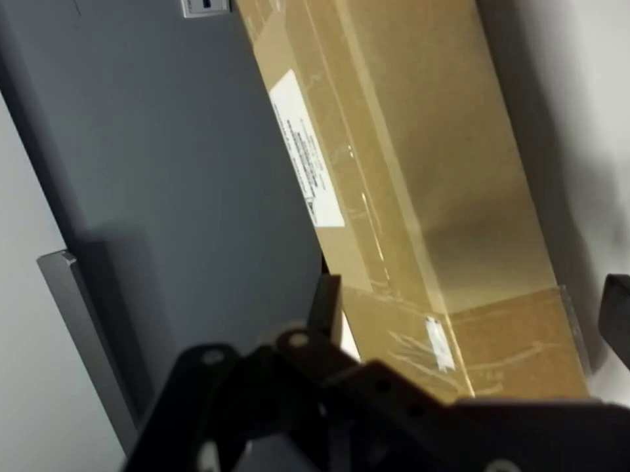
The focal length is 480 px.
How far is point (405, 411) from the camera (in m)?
0.085
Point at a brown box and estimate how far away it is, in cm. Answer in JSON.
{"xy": [377, 66], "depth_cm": 15.4}
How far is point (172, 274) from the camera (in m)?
1.516
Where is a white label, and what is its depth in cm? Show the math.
Location: (438, 338)
Edge pixels: (431, 317), (447, 369)
Span in pixels = sqrt((447 - 431)**2 + (369 - 317)**2) = 54 px
True span ~ 2.1 cm
Distance = focal length * true span / span in pixels = 480 * 2.1 / 54 = 18.7 cm
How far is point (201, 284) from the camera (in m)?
1.606
